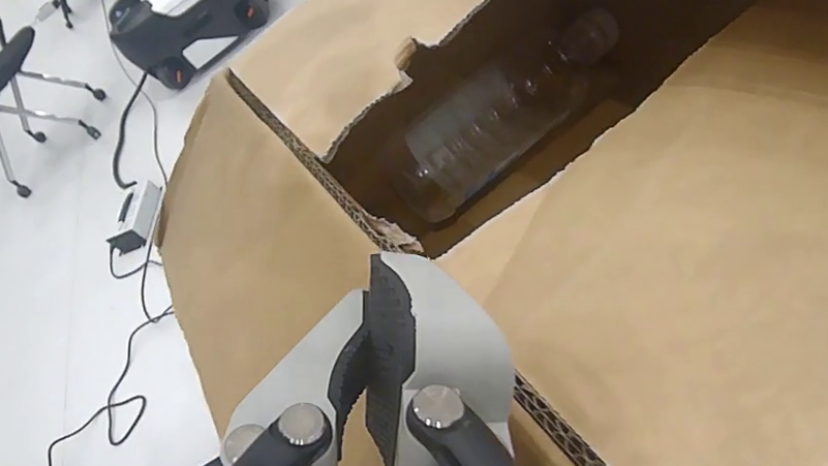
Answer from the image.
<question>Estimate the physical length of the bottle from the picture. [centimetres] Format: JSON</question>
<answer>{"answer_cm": 17.4}</answer>
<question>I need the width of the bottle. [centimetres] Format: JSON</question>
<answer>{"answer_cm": 6.4}</answer>
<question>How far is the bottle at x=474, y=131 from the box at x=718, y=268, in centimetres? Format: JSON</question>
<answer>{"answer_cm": 24.8}</answer>
